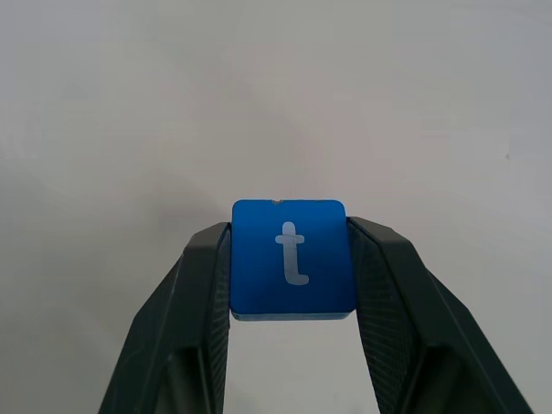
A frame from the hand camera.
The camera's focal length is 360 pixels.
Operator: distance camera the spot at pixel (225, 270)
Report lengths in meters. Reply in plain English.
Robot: The spot at pixel (225, 270) appears at a camera distance of 0.083 m.
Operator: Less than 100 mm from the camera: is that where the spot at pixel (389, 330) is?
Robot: Yes
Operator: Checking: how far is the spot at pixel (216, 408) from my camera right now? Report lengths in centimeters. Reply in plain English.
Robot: From where the picture was taken, the spot at pixel (216, 408) is about 7.0 cm away.
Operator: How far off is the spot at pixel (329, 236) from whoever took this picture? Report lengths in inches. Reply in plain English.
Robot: The range from the camera to the spot at pixel (329, 236) is 3.8 in.
